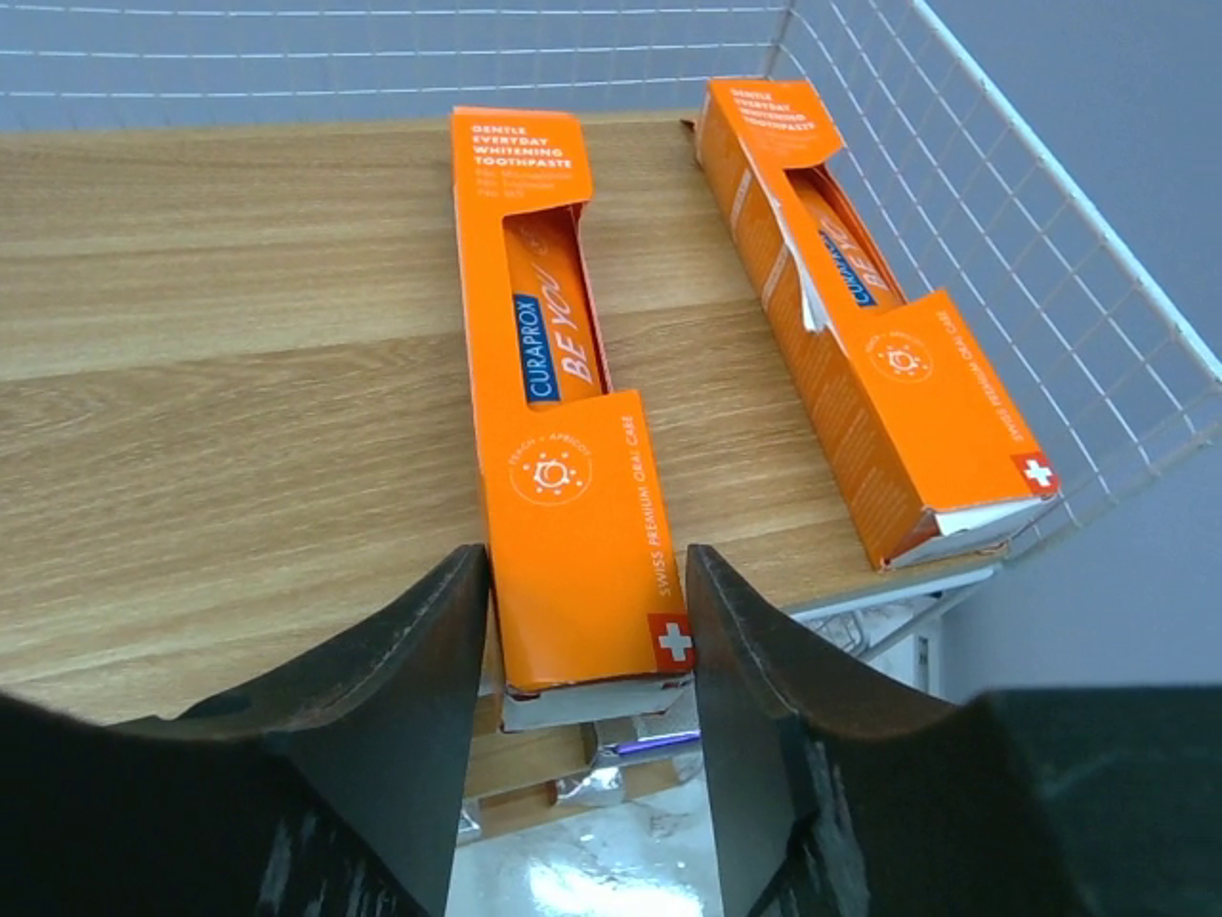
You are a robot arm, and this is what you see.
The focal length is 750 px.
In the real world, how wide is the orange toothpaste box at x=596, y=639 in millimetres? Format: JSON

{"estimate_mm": 35}

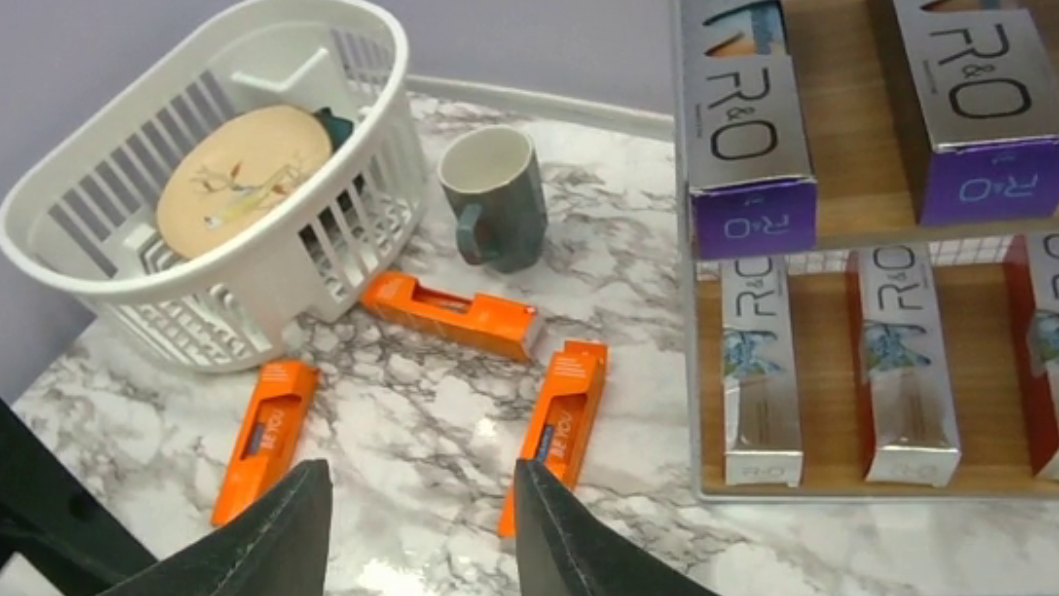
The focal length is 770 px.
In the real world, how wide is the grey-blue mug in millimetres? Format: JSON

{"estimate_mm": 75}

